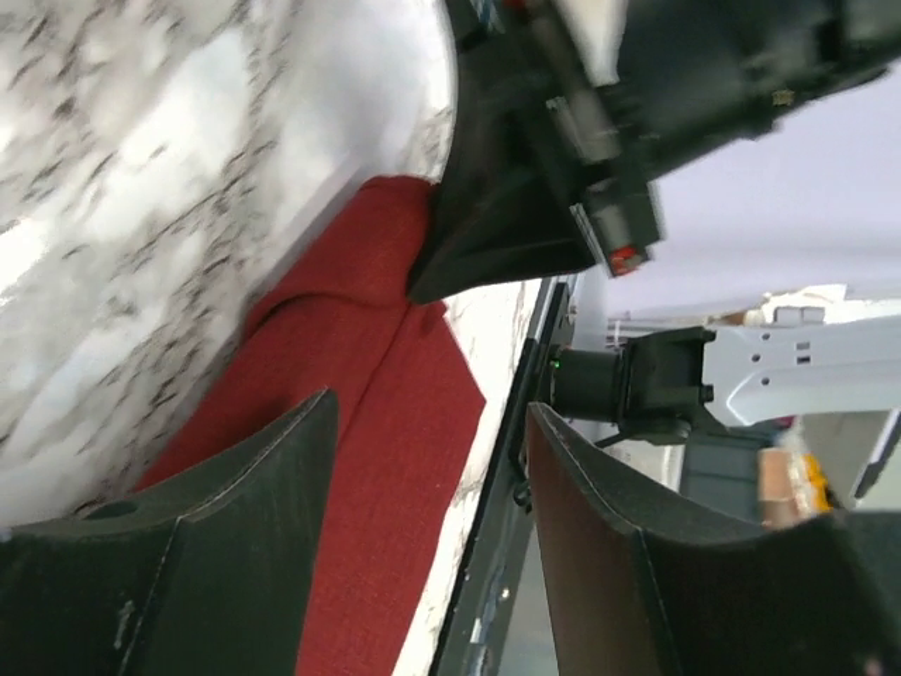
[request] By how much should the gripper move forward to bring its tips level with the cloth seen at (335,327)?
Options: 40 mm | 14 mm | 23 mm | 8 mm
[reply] 40 mm
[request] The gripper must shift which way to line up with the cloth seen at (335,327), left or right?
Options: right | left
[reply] left
